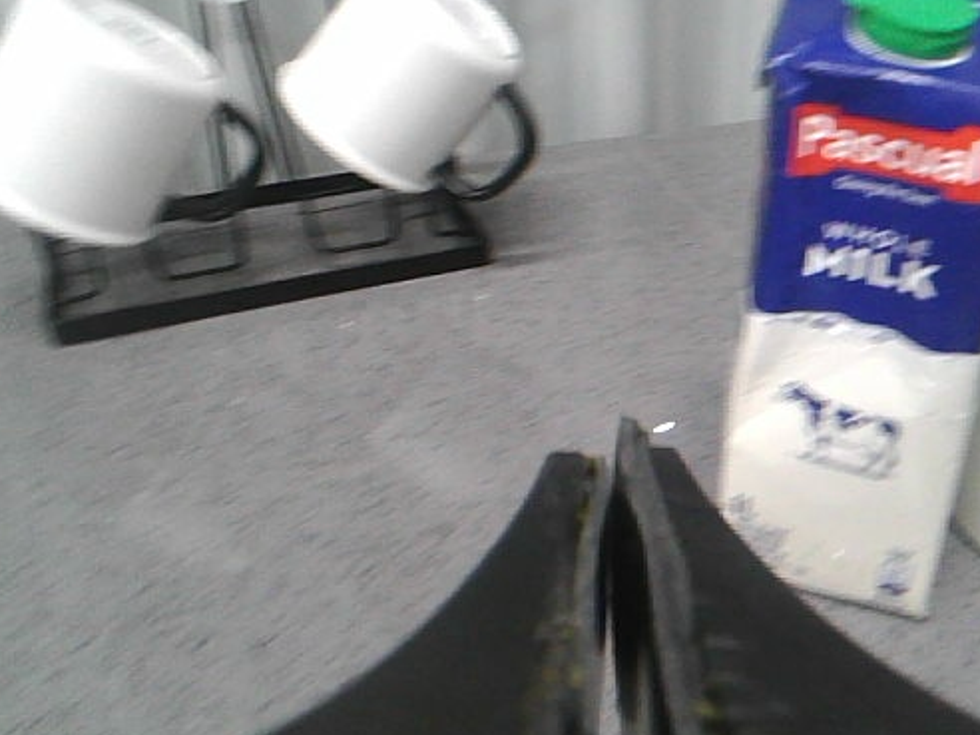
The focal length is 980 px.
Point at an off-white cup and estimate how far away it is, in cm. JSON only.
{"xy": [403, 64], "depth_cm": 45.1}
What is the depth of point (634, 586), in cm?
9.8
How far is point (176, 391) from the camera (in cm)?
44.5
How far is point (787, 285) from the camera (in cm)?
28.7
